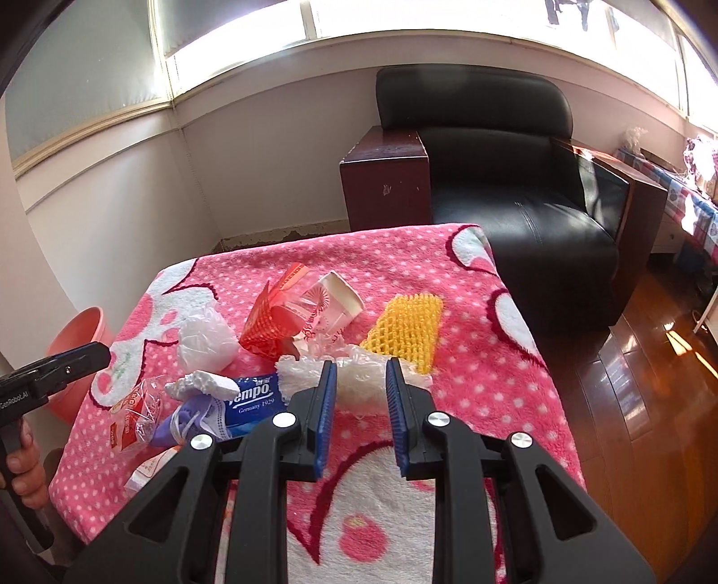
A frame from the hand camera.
| distant one of the dark wooden cabinet at column 386, row 179, the paper cup at column 332, row 305 | the dark wooden cabinet |
| the red wrapper at column 269, row 323 camera range | 193 millimetres |
| the blue tissue pack at column 253, row 397 range from camera | 182 millimetres |
